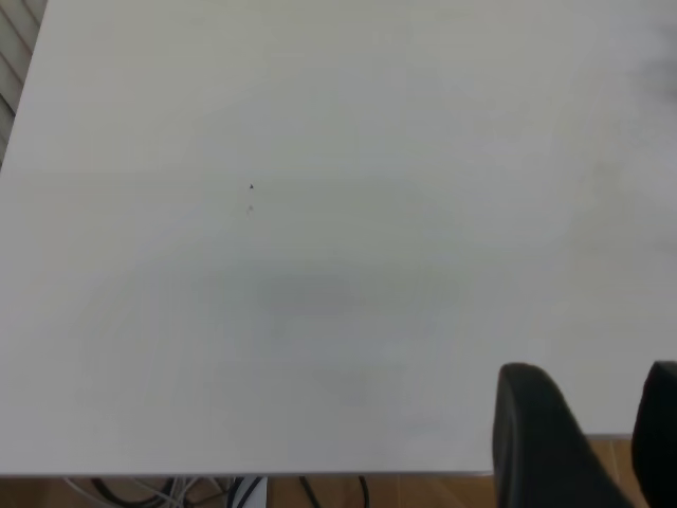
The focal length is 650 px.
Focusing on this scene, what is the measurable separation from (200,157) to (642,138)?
0.39m

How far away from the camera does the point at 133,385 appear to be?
485 mm

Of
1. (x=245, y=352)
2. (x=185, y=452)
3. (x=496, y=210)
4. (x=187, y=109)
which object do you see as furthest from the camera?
(x=187, y=109)

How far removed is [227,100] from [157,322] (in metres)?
0.22

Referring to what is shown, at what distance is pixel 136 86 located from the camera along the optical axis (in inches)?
23.96

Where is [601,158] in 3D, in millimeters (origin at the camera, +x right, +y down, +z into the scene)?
(220, -89, 563)

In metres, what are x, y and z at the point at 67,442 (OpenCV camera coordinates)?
(-0.199, 0.130, 0.469)

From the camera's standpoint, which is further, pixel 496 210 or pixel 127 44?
pixel 127 44

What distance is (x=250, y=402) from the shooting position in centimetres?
47.8

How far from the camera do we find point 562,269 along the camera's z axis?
0.52 m

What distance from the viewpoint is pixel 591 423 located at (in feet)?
1.53

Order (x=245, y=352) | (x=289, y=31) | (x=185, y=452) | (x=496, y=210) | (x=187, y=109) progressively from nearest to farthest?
(x=185, y=452) → (x=245, y=352) → (x=496, y=210) → (x=187, y=109) → (x=289, y=31)

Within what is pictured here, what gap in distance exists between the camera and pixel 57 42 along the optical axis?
2.082 feet

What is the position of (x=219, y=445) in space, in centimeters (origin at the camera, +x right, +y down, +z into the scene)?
(-9.0, 13.1, 46.5)

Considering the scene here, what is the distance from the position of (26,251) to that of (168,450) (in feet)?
0.69

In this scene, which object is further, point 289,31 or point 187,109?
point 289,31

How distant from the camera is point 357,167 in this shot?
565mm

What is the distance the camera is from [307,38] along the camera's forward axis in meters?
0.63

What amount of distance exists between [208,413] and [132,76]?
332 millimetres

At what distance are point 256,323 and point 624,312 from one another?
0.930 ft

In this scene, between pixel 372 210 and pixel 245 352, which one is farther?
pixel 372 210

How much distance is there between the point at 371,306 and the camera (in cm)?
50.8

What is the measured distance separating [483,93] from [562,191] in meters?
0.12
